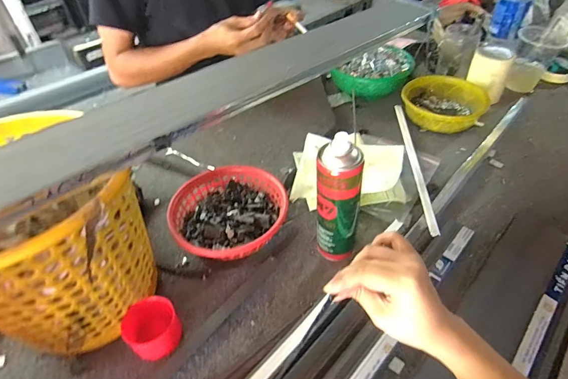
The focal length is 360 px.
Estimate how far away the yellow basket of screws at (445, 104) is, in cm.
86.1
